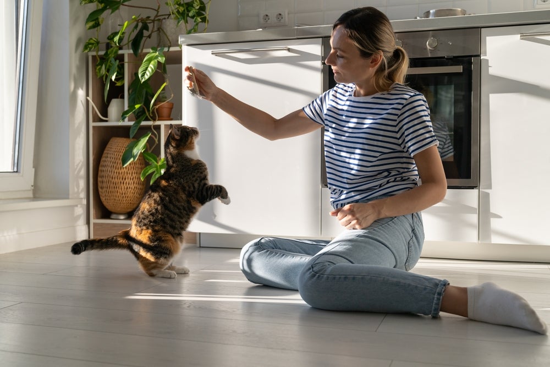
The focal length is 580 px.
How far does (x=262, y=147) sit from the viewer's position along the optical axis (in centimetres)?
290

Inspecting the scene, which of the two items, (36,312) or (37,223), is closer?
(36,312)

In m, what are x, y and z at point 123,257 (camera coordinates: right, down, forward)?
(-0.72, 0.35, 2.76)

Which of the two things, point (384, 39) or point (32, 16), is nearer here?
point (384, 39)

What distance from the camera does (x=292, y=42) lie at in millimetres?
2854

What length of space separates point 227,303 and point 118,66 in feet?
7.08

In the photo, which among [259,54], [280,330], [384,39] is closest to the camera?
[280,330]

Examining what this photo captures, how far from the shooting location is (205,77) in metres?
2.06

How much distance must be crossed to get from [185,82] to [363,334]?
119 cm

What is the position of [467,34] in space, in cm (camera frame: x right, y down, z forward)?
(85, -66, 260)

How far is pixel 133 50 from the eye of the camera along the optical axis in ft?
10.9

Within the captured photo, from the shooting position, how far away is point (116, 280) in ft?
7.18

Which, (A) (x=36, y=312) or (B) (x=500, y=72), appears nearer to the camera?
(A) (x=36, y=312)

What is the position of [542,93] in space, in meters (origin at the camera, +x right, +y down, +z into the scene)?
(1.15, -0.39, 2.52)

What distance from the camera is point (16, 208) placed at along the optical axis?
299 cm

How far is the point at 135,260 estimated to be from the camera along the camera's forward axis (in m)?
2.67

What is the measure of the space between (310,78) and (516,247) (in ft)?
4.08

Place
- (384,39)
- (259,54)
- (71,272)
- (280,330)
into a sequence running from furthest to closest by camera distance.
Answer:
(259,54)
(71,272)
(384,39)
(280,330)

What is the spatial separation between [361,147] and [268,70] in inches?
46.8

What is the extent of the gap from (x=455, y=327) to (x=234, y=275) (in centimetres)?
104

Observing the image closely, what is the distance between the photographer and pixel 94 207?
3.55m

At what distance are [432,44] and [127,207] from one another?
1953mm

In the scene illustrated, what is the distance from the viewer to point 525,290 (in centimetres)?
203
